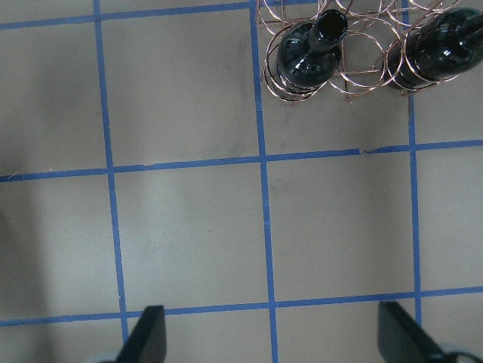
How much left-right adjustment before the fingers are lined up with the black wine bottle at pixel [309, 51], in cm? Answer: Right by 5.5 cm.
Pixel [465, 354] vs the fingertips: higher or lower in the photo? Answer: Lower.
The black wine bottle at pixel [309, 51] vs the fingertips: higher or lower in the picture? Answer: Higher.
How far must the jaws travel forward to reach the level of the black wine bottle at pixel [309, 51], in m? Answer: 0.211 m.
